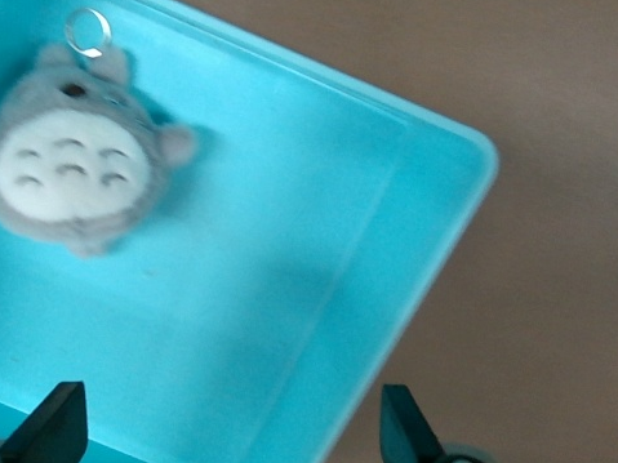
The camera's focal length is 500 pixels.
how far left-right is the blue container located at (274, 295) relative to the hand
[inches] 0.6 inches right to line up with the blue container located at (274, 295).
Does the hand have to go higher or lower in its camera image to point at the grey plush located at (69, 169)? Up, as the camera sees it.
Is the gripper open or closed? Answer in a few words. It is open.
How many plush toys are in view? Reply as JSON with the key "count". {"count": 1}
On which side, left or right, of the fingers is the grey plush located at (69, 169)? For the grey plush located at (69, 169), it's left.
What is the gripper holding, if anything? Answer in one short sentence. The gripper isn't holding anything.
